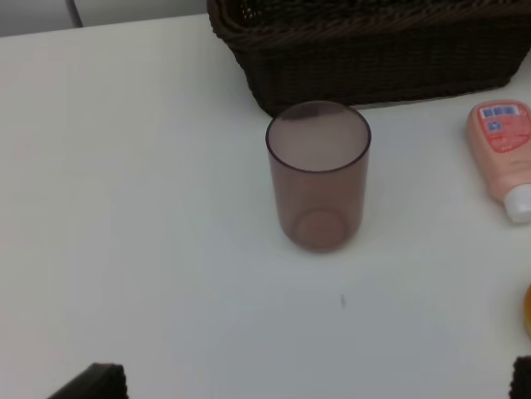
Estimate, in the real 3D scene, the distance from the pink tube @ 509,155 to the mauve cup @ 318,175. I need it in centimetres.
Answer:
17.1 centimetres
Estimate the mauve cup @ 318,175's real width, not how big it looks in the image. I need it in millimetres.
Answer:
63 millimetres
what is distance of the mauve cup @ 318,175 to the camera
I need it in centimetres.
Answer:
35.8 centimetres
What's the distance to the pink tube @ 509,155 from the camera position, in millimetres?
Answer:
444 millimetres
